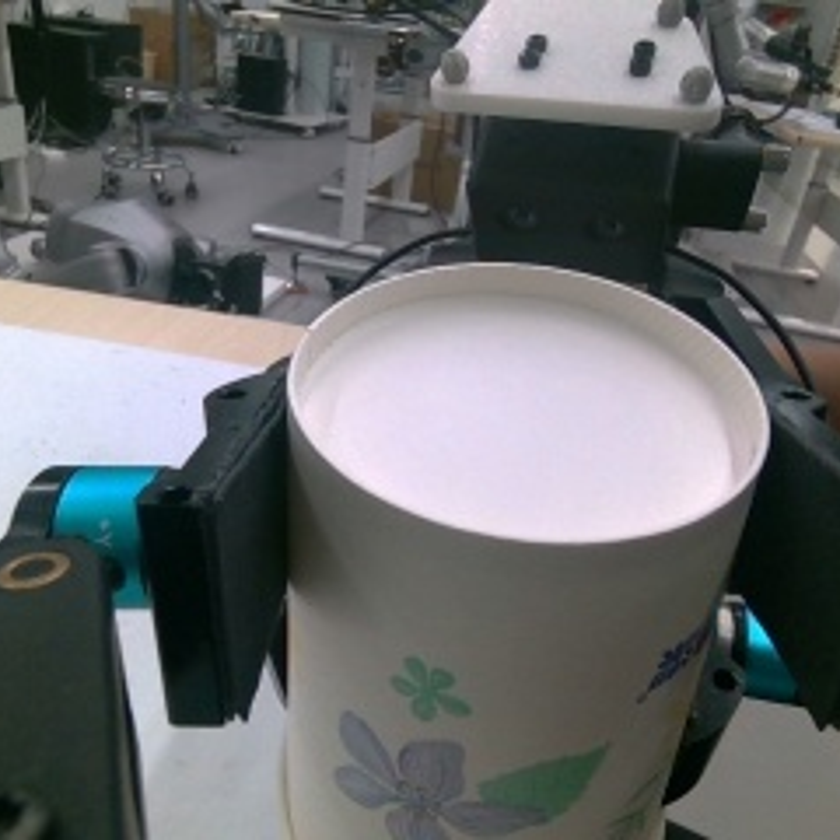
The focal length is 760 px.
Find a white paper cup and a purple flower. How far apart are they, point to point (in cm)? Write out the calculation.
White paper cup: at (526, 425), depth ≈ 8.1 cm
Purple flower: at (414, 782), depth ≈ 8.3 cm
Difference in the image plane ≈ 4.1 cm
Depth difference = 8.3 - 8.1 = 0.2 cm
Straight-line distance = √(difference in the image plane² + depth difference²) = √(4.1² + 0.2²) = 4.1 cm
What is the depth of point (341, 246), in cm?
260.0
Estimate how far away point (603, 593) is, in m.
0.070
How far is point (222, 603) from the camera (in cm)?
7.3
